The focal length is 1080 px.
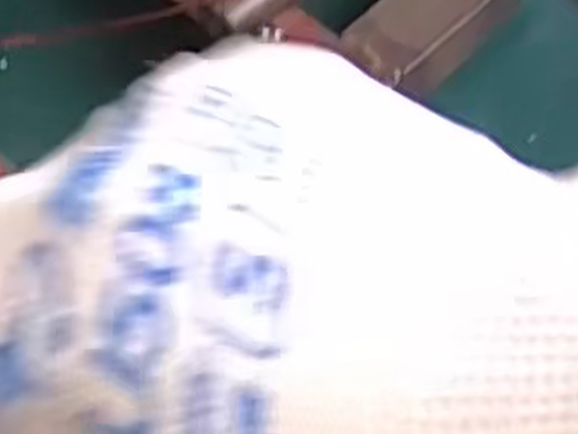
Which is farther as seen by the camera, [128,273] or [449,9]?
[449,9]

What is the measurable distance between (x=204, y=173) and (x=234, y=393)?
27 mm

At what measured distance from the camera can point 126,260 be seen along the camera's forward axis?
0.397ft

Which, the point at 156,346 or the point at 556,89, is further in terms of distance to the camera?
the point at 556,89

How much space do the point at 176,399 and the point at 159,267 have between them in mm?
15

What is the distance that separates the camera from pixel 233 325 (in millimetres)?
120

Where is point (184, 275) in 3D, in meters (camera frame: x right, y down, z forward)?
(-0.012, 0.007, 0.121)

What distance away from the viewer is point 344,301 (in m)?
0.123

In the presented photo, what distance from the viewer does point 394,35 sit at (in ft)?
1.295

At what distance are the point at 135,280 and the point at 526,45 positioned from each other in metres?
0.342

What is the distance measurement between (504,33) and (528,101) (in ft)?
0.110

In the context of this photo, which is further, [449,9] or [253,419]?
[449,9]

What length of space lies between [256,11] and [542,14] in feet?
0.421

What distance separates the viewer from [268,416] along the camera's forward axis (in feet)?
0.383

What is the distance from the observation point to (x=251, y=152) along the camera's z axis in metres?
0.133

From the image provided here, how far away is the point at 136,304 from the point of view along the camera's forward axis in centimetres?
11.9

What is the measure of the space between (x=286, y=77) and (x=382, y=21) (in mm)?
257

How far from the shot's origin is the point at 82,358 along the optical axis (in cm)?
11.7

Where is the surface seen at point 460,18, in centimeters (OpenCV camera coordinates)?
(6.4, -7.4, 40.0)

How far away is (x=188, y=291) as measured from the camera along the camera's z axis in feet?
0.396

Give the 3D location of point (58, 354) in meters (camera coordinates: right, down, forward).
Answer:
(-0.025, 0.015, 0.117)
